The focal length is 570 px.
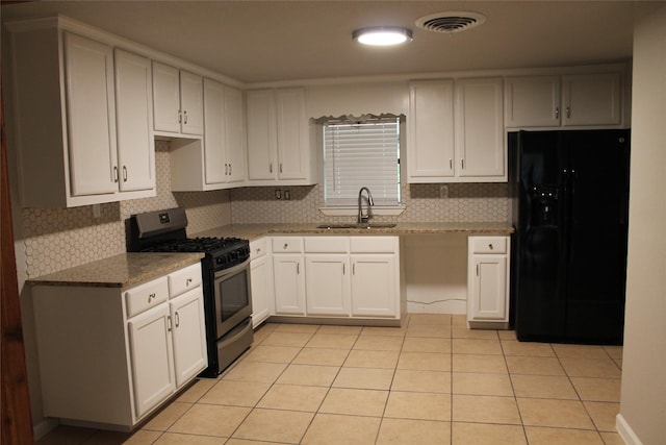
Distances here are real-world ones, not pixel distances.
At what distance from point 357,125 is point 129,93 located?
2.46 metres

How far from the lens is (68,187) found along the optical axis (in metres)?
2.99

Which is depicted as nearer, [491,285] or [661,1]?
[661,1]

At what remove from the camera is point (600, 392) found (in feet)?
11.5

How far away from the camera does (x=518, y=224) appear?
4.47m

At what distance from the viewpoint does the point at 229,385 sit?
3.79 meters

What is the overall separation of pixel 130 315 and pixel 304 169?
2.60 meters

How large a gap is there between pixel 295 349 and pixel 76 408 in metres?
1.76

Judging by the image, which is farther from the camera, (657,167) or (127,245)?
(127,245)

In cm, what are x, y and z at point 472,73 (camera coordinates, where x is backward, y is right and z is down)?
(-486, 120, -128)

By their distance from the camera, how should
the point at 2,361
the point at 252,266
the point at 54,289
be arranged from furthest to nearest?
the point at 252,266
the point at 54,289
the point at 2,361

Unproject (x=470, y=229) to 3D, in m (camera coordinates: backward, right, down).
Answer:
(-4.72, 1.15, 0.06)

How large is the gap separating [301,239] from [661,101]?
312 centimetres

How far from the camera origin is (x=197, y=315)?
370cm

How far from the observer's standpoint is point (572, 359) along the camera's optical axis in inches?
162

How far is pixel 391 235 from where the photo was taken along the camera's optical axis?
483 centimetres

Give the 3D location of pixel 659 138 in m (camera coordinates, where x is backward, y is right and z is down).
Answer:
(-2.49, 1.43, -0.37)

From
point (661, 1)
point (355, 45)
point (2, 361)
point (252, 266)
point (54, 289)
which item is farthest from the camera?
point (252, 266)

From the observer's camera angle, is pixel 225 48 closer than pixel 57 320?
No

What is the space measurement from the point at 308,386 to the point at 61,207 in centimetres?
187

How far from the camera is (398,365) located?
4074 millimetres

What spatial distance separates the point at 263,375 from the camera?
3939 millimetres

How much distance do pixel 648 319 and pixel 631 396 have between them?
478 mm
